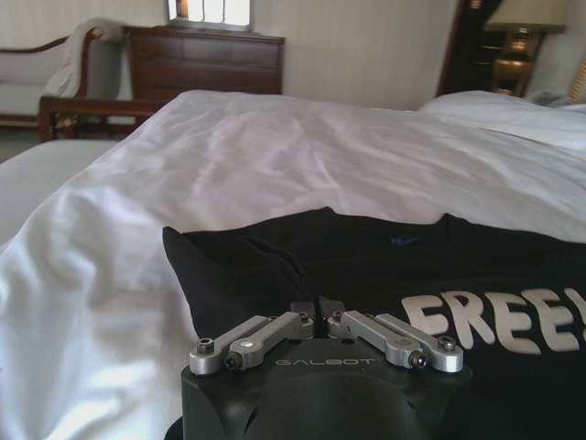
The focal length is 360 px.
| camera depth of pixel <548, 196> | 62.8 centimeters |
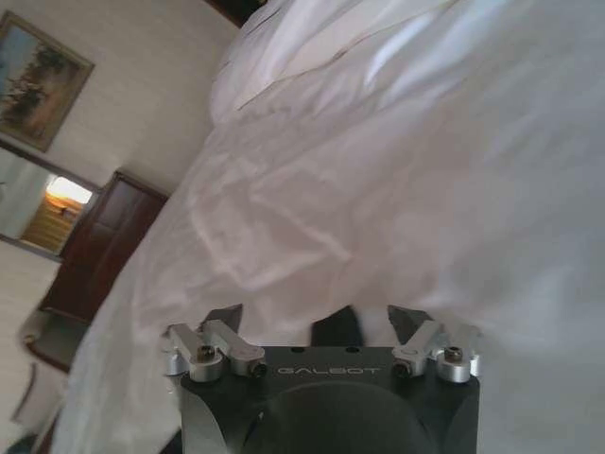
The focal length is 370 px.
| camera depth of pixel <395, 76> | 38.1 centimeters |
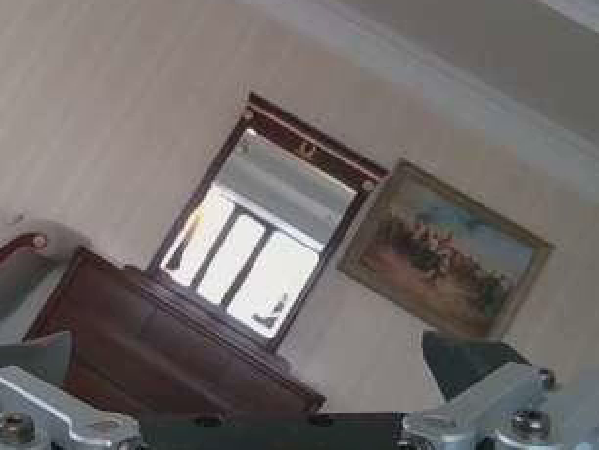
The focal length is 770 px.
| camera depth of pixel <300, 67> | 373.8 centimeters |
